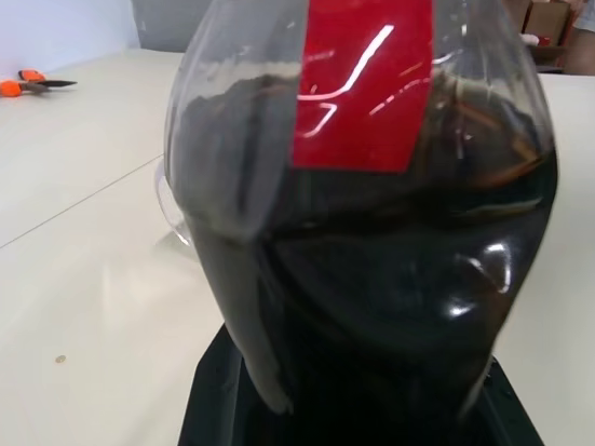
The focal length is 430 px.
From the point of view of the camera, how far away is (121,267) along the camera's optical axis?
266 millimetres

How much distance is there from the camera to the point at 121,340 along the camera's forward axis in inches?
8.42

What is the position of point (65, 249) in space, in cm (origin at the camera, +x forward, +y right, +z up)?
(28.2, -15.3, -1.8)

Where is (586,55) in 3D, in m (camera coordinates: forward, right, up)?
(0.911, 0.618, 0.358)

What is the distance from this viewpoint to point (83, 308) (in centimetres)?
23.5

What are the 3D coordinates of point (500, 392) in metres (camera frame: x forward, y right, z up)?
(0.067, 0.032, -0.027)

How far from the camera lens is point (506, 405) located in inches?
2.59

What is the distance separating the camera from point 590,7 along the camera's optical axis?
89.9 centimetres

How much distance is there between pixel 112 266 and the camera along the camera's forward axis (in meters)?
0.267

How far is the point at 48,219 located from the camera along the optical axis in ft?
1.034

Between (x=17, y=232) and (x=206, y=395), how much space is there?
0.300m

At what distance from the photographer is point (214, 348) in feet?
0.230

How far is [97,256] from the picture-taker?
27.6 cm
